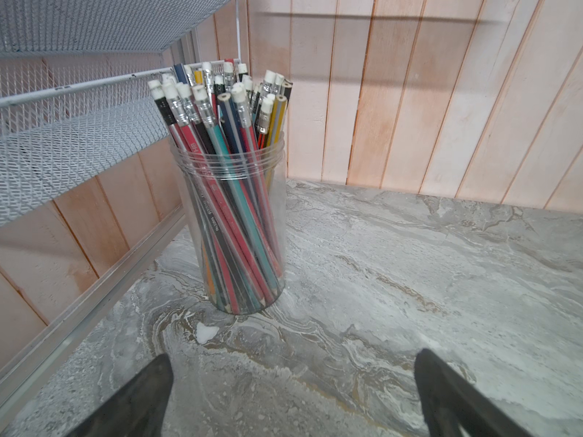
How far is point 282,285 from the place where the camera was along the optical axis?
251mm

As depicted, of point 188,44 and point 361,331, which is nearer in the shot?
point 361,331

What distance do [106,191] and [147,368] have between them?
282mm

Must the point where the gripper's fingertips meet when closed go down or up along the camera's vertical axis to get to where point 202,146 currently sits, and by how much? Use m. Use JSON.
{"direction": "up", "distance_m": 0.094}

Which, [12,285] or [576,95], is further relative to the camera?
[576,95]

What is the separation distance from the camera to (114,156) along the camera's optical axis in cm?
17.3

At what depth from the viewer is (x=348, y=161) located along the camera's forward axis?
45.9 centimetres

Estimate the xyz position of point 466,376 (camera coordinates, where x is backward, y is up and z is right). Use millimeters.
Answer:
(-191, -118, 139)

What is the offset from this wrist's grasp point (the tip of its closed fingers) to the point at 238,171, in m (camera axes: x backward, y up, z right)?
(-0.070, 0.081, -0.037)

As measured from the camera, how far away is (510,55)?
0.339m

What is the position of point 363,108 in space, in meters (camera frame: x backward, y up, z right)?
(-0.412, 0.172, 0.122)

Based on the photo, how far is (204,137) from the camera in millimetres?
151

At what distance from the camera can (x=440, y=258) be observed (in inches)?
11.63

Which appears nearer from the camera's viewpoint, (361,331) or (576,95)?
(361,331)

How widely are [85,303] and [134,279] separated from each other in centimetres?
4.5

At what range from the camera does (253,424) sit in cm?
16.8

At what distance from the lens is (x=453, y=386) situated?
7.2 cm

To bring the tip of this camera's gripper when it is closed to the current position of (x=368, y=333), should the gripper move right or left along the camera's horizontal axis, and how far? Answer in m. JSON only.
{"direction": "right", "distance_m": 0.068}

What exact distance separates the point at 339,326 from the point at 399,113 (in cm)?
33.9

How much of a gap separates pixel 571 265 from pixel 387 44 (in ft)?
1.176

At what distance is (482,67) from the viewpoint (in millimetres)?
352

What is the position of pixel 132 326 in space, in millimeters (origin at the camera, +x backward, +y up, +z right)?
(-226, -93, -146)

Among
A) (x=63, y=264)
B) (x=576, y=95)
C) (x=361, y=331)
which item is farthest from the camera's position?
(x=576, y=95)

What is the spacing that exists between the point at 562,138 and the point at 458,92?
0.171m

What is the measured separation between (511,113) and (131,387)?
52.4 centimetres

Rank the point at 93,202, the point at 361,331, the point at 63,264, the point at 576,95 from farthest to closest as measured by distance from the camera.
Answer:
the point at 576,95
the point at 93,202
the point at 63,264
the point at 361,331

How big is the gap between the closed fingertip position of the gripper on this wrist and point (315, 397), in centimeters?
11.4
